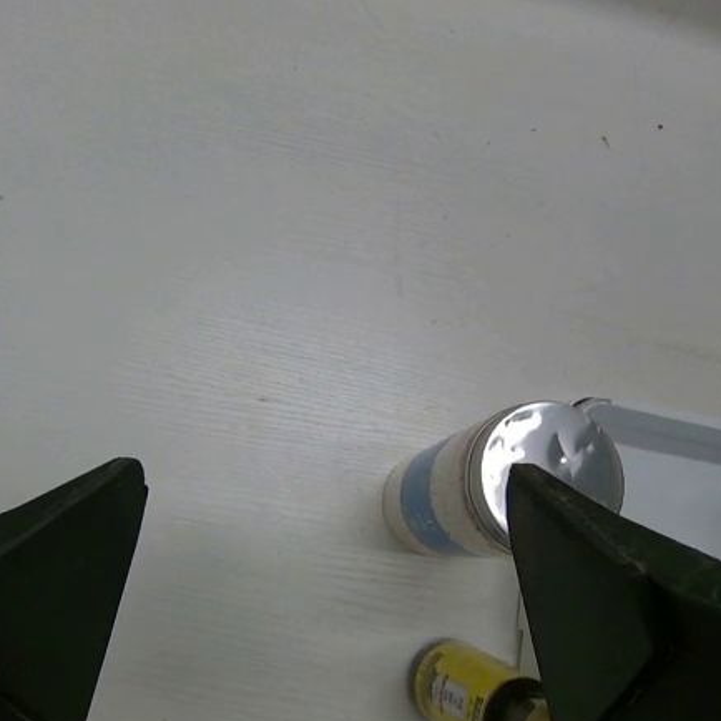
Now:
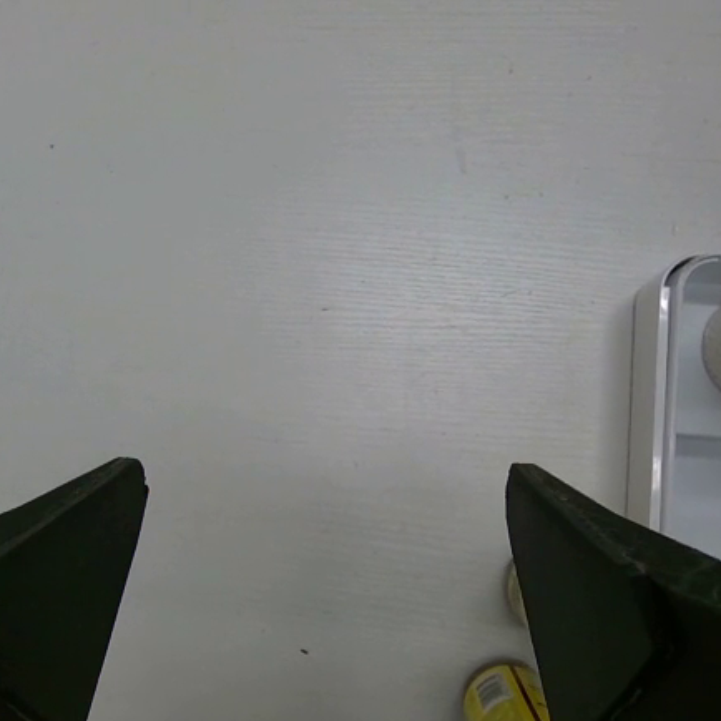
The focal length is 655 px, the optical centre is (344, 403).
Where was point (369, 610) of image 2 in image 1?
[277, 702]
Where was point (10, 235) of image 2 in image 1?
out of view
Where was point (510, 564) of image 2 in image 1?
[415, 659]
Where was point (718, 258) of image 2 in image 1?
[608, 401]
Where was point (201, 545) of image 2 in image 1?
hidden
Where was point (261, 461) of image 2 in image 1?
[182, 541]
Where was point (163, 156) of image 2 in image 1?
[118, 230]
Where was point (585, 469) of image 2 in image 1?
[485, 573]
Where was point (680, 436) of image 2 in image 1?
hidden
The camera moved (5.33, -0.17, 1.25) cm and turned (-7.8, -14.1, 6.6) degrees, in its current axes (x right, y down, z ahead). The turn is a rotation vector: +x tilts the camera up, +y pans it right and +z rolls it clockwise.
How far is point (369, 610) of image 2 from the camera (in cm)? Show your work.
Match in image 1: (277, 702)
Lens distortion: small
With the camera's turn undone = (277, 702) rotated by (7.8, 14.1, -6.6) degrees = (467, 599)
Disparity in x = 467 - 369 = 98 px
Pixels from centre = 467 - 344 = 123 px
Depth = (focal length * move right - pixels from centre * move ahead) / disparity = (655 * 5.33 - 123 * 1.25) / 98 = (3491.15 - 153.75) / 98 = 3337.4 / 98 = 34.1 cm
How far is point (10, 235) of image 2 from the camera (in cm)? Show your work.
Match in image 1: out of view, so can't triangulate
Depth by eye: about 38.1 cm
